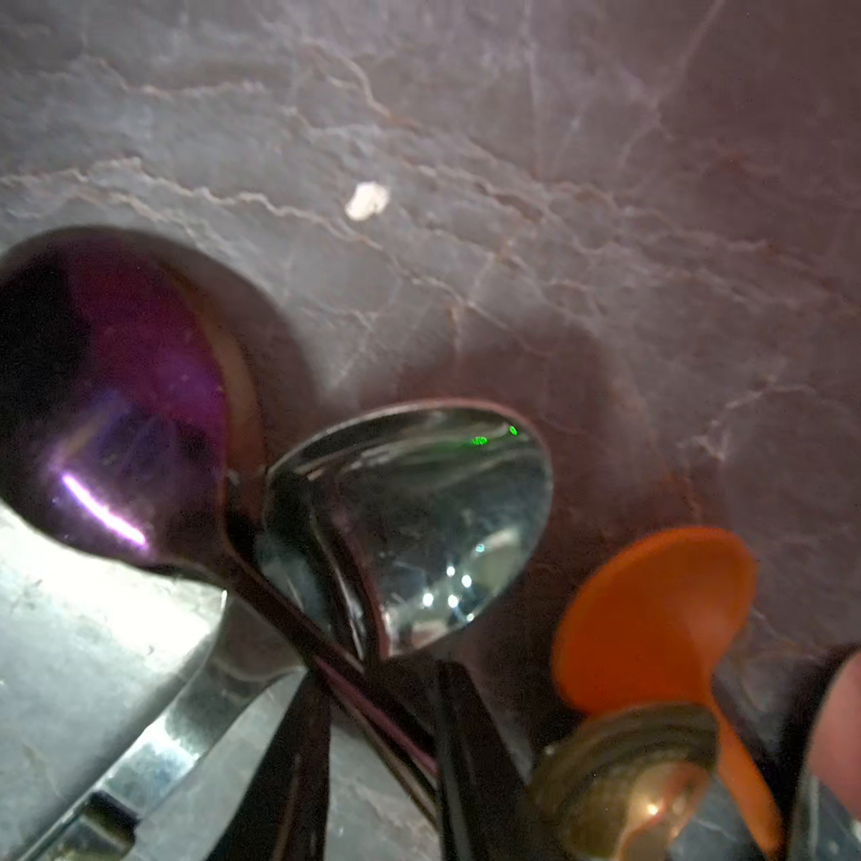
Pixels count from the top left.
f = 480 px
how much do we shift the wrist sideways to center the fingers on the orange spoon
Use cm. right: 5.1
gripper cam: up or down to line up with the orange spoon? up
